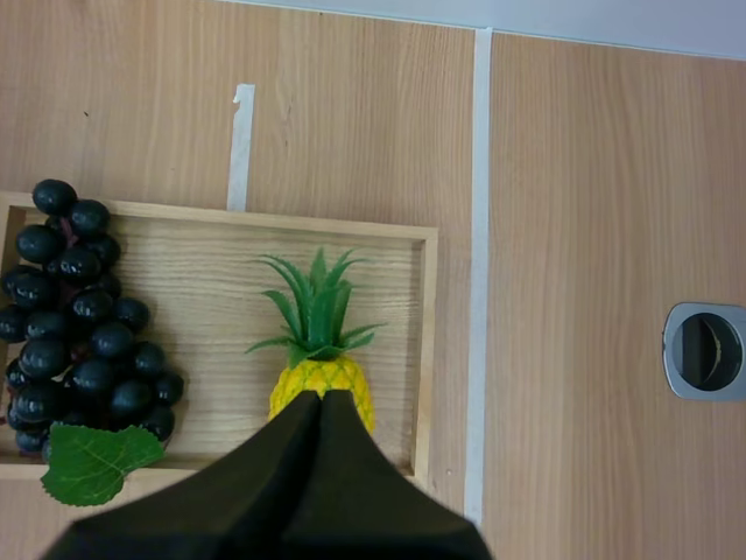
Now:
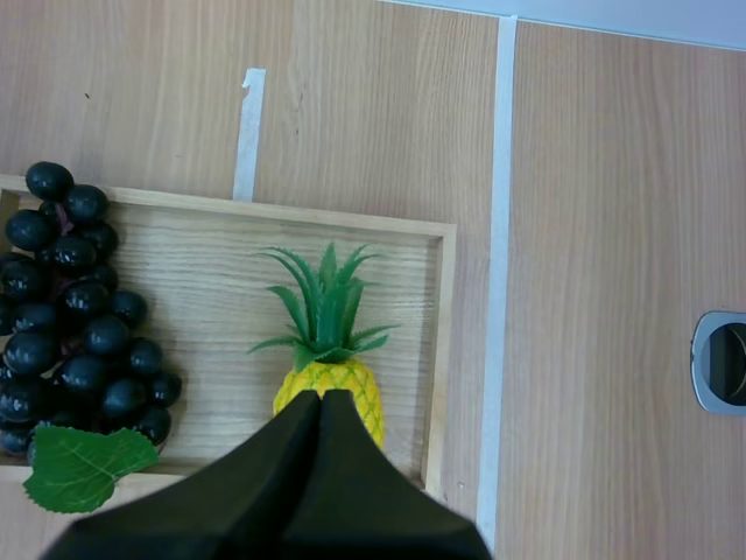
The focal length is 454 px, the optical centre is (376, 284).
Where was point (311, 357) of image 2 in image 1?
[304, 355]
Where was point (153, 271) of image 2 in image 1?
[153, 278]
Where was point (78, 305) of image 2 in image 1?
[85, 312]
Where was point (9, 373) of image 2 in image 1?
[23, 378]
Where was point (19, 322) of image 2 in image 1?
[31, 330]
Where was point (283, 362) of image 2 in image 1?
[278, 361]
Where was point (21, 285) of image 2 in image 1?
[32, 295]
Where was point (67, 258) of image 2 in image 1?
[73, 269]
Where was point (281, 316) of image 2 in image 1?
[275, 318]
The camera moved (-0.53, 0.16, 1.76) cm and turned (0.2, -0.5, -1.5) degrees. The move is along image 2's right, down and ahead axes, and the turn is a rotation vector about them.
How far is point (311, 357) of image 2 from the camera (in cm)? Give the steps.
Match in image 1: (304, 355)
Lens distortion: small
Corrected for the turn = (304, 355) rotated by (-0.2, 0.5, 1.5) degrees = (306, 355)
Disparity in x = 306 − 311 = -5 px, too small to triangulate
Depth ≈ 21.9 cm
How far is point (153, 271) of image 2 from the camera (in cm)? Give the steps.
Match in image 1: (153, 278)
Lens distortion: small
Corrected for the turn = (153, 278) rotated by (-0.2, 0.5, 1.5) degrees = (158, 274)
Disparity in x = 158 − 153 = 5 px, too small to triangulate
Depth ≈ 26.4 cm
